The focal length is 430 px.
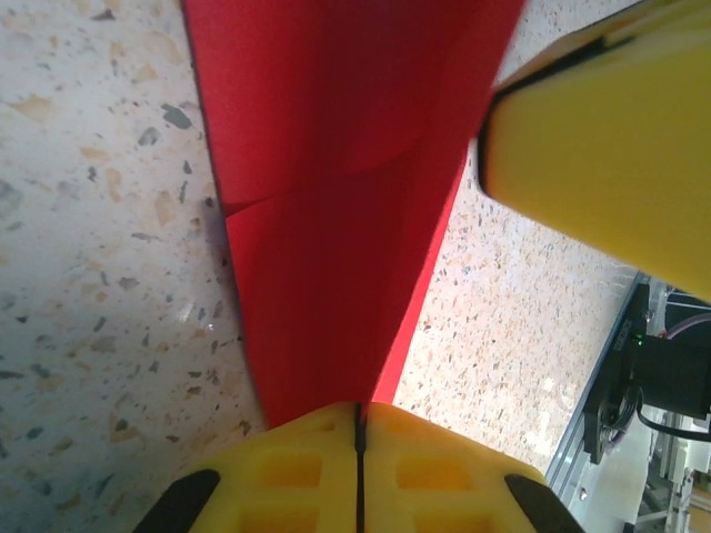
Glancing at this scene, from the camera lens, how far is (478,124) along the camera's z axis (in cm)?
6.6

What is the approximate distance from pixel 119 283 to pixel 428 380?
10.4 centimetres

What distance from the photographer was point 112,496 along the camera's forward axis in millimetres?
70

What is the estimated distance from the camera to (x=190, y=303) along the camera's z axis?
0.251ft

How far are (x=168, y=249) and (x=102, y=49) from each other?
0.101 feet

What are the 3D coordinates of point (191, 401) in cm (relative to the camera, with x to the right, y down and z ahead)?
(-3.0, 2.5, 7.9)

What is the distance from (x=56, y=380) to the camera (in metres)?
0.062

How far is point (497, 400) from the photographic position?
0.632ft

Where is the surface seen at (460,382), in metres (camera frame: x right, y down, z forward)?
(0.040, 0.044, 0.163)

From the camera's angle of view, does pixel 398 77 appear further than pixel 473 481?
Yes

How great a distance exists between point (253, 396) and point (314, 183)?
0.046 metres

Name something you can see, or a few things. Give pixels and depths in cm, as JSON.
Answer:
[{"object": "folded red paper", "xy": [334, 222], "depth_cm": 9.2}]

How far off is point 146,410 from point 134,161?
41 millimetres

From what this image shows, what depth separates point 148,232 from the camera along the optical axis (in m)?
0.069

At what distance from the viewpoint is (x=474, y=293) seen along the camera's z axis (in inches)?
6.39

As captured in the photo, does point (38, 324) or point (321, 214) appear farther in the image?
point (321, 214)

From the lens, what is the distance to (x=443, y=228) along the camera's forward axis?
138mm
